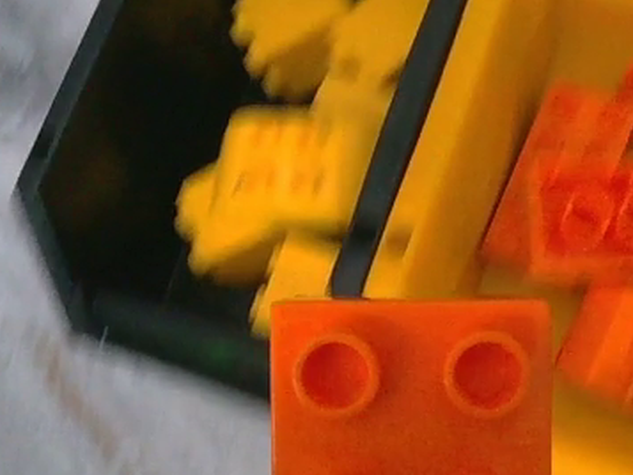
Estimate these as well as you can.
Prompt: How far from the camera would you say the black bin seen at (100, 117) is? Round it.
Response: About 23 cm.

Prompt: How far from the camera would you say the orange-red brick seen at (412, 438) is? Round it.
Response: About 7 cm.

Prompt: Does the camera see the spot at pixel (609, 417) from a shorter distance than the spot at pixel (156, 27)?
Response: Yes.

